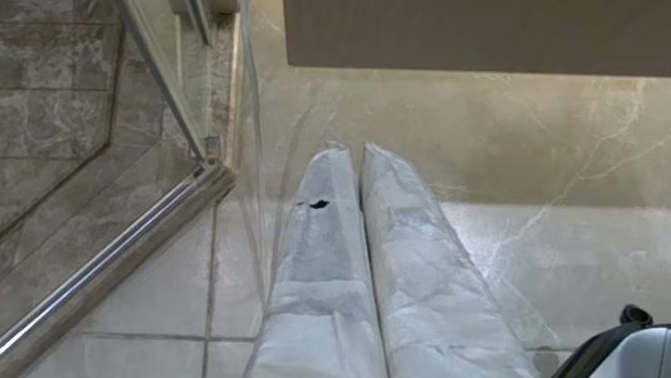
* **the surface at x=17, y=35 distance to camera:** 77.7 centimetres
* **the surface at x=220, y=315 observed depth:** 71.8 centimetres
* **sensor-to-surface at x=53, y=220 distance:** 71.5 centimetres
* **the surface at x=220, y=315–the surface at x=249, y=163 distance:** 17.0 centimetres
